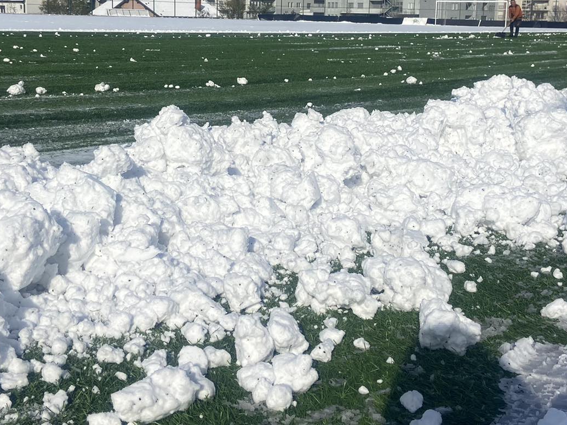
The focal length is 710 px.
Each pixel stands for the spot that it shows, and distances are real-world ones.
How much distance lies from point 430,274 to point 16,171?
84.1 inches

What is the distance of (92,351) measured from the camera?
2.64 meters

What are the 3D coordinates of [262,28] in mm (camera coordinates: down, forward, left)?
(-8215, 31081, 928)

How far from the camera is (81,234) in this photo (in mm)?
3167

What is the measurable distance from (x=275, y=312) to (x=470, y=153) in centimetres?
283

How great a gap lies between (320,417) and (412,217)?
193 cm

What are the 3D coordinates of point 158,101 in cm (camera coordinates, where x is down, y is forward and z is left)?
(-124, 779, 139)

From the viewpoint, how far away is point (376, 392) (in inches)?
99.6

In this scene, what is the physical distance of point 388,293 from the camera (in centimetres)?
318

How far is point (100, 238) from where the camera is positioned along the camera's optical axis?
3.29 metres

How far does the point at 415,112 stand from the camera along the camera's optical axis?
7693 mm

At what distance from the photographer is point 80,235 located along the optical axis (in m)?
3.17

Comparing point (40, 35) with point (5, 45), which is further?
point (40, 35)

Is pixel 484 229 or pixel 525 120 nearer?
pixel 484 229

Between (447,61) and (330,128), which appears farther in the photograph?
(447,61)

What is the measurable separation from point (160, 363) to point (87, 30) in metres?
23.1

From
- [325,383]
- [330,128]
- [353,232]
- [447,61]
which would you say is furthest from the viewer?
[447,61]

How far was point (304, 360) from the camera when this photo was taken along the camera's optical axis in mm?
2558

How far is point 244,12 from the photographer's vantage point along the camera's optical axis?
52.4 metres

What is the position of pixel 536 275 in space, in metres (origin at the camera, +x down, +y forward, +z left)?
(0.31, 3.61, -1.28)

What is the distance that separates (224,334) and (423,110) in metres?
5.41

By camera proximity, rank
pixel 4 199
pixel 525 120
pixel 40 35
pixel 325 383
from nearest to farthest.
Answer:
pixel 325 383, pixel 4 199, pixel 525 120, pixel 40 35

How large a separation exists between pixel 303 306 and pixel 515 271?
1237mm
